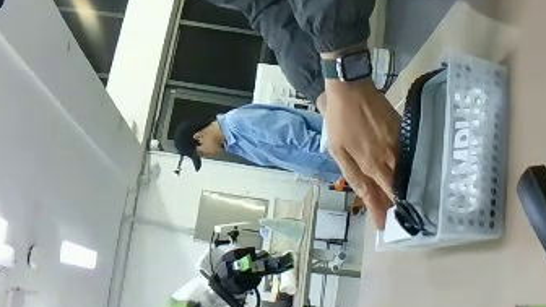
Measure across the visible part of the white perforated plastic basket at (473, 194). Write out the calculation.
Actual size ≈ 20.8 cm
Edges: (437, 246), (500, 65)
Size in pixels = √((500 − 437)² + (246 − 65)²) = 192 px
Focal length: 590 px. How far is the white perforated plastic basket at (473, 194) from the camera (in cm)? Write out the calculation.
Distance = focal length × actual size / size in pixels = 590 × 20.8 / 192 = 63.9 cm
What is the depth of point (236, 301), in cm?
115.9
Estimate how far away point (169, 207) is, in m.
5.735
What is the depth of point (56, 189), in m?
3.761
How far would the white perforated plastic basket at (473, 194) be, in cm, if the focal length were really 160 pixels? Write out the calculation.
Distance = focal length × actual size / size in pixels = 160 × 20.8 / 192 = 17.3 cm
